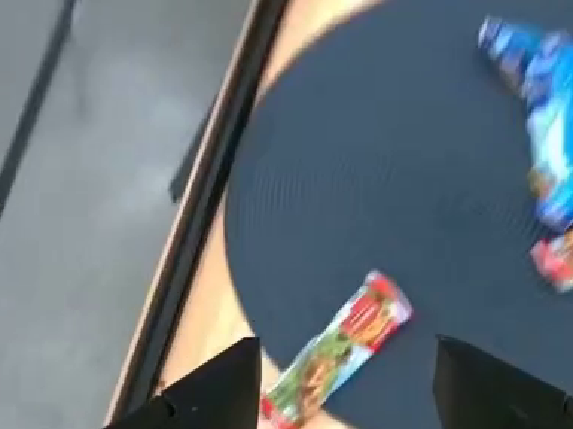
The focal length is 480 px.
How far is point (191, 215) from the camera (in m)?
0.413
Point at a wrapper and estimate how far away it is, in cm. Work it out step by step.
Pixel: (337, 352)
Edges: (316, 338), (354, 371)
Apparent span = sqrt((354 - 316)**2 + (371 - 338)**2) = 50 px
Real span ~ 3.6 cm
Depth = focal length * real span / apparent span = 480 * 3.6 / 50 = 34.6 cm
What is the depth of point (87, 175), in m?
1.601
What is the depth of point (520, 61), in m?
0.350
